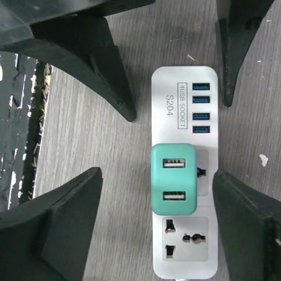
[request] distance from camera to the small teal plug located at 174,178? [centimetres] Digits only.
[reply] 13.9
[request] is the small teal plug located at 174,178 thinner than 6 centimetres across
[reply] yes
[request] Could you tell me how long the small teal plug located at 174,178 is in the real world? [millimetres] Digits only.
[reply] 39
